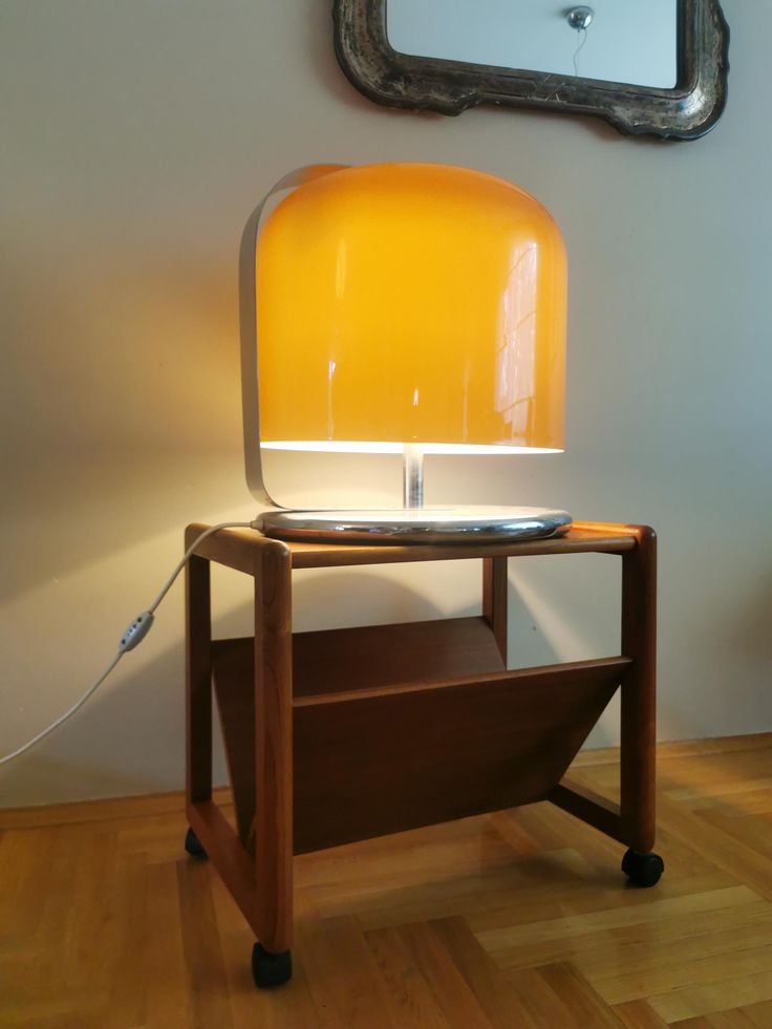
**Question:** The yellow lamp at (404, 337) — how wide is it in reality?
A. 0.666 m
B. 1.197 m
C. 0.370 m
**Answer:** C. 0.370 m

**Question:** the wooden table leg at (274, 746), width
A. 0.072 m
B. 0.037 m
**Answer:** B. 0.037 m

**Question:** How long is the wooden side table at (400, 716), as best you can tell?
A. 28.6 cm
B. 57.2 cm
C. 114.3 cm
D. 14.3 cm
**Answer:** B. 57.2 cm

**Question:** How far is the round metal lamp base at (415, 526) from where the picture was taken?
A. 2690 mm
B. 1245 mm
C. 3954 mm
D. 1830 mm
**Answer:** B. 1245 mm

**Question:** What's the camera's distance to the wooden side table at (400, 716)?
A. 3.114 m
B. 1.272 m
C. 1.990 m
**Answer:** B. 1.272 m

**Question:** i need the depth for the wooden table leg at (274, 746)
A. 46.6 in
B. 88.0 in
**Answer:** A. 46.6 in

